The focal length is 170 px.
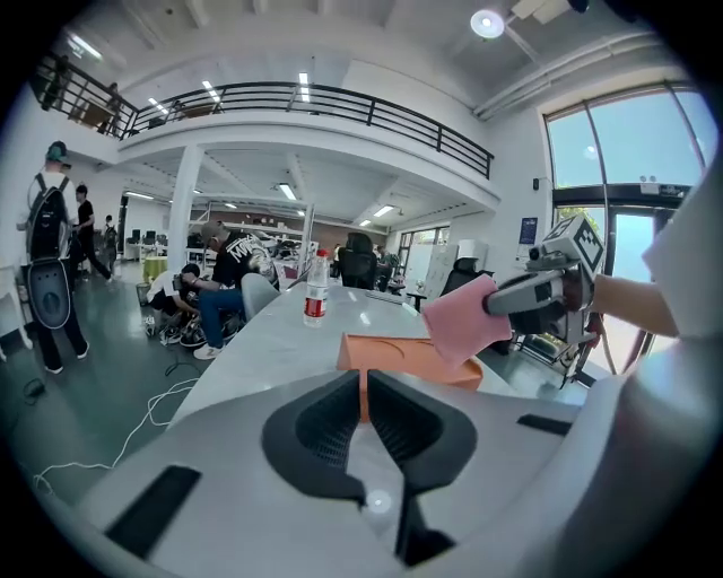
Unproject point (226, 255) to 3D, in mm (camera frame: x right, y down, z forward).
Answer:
(-1025, -249, 1096)

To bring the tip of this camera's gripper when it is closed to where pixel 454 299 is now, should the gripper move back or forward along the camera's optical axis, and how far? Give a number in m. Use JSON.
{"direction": "forward", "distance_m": 0.080}

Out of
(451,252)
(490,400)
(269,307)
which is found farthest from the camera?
(451,252)

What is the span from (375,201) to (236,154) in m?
3.243

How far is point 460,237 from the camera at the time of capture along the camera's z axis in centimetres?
349.1

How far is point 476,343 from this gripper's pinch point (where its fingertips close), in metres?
0.155

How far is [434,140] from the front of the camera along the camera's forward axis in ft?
7.535

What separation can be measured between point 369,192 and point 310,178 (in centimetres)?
141.2

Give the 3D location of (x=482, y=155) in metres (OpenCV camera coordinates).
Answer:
(2.500, -2.736, 2.517)

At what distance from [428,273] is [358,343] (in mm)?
3959

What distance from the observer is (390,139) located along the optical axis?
6.506ft

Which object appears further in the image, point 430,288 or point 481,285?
point 430,288

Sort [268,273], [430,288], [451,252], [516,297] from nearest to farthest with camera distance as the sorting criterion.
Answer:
[516,297] < [268,273] < [451,252] < [430,288]

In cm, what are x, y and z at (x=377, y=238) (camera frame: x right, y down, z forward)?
(53.4, -156.3, 523.3)

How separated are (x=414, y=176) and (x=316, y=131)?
5.187 ft

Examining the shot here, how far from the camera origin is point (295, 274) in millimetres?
2435

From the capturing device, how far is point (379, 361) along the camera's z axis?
0.874 ft

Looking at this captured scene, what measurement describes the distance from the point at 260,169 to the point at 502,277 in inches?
205.30

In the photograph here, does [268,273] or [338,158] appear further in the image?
[338,158]

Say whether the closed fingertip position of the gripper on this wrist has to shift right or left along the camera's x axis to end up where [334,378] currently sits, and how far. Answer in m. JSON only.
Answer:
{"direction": "left", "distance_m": 0.023}

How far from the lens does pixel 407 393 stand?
0.235 ft

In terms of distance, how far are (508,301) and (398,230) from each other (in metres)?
5.453

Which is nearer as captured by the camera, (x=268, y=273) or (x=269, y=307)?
(x=269, y=307)

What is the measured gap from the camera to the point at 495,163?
248.7cm

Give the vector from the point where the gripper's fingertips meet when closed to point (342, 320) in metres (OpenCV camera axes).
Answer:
(-0.071, 0.058, 0.477)

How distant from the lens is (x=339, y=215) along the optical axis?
189.96 inches

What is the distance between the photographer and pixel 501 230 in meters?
2.529
